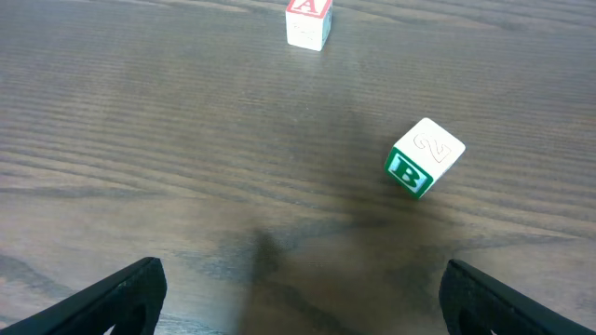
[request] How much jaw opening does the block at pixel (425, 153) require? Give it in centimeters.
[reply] 4.0 cm.
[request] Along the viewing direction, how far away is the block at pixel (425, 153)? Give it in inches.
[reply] 6.7 in.
